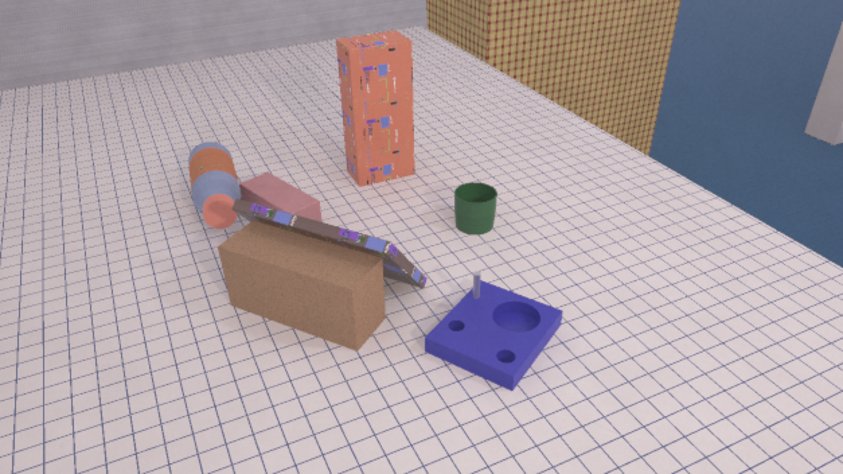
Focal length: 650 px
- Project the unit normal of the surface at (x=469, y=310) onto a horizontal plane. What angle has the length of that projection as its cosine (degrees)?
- Approximately 90 degrees.
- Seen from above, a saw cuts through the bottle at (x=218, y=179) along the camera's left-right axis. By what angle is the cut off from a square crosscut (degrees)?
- Approximately 19 degrees.
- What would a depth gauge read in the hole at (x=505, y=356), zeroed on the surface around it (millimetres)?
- Approximately 9 mm.
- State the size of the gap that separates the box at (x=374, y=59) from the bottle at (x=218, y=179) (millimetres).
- Approximately 117 mm.
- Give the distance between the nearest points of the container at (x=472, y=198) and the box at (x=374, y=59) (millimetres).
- Approximately 97 mm.
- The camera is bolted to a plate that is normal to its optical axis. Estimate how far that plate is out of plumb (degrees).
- Approximately 33 degrees.
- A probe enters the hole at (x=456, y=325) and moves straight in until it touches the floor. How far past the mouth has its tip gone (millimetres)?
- Approximately 8 mm.
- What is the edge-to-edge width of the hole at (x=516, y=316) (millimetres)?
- Approximately 36 mm.
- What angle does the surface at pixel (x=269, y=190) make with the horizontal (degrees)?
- Approximately 1 degree.
